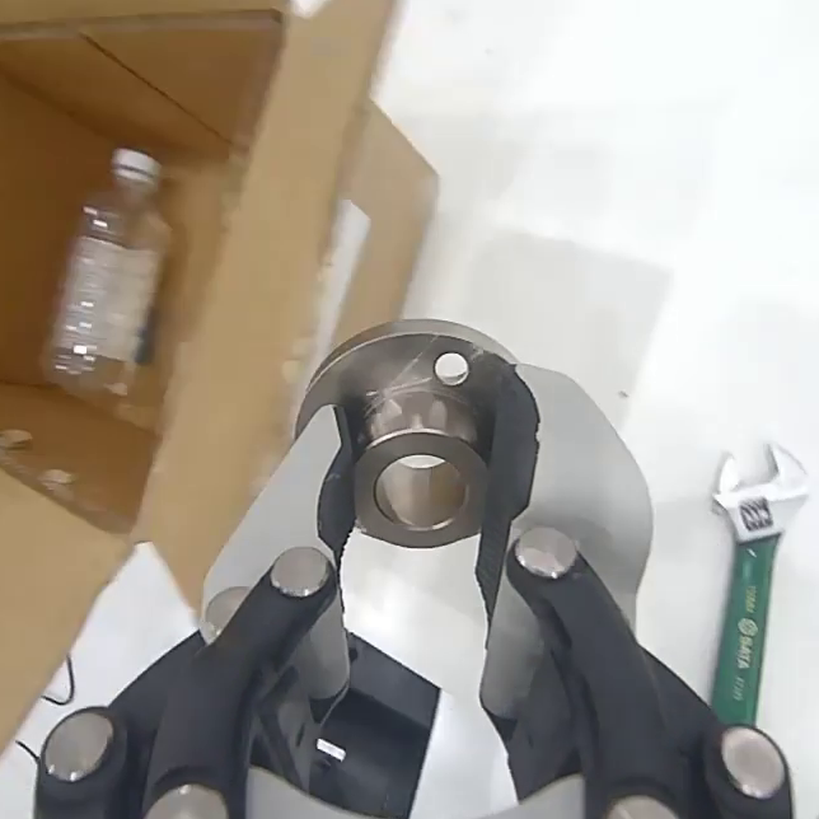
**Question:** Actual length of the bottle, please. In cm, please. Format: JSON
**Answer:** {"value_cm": 18.6}

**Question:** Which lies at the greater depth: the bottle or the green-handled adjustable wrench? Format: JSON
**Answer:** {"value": "bottle"}

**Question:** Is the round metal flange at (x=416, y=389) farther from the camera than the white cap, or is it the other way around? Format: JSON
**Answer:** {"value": "white cap"}

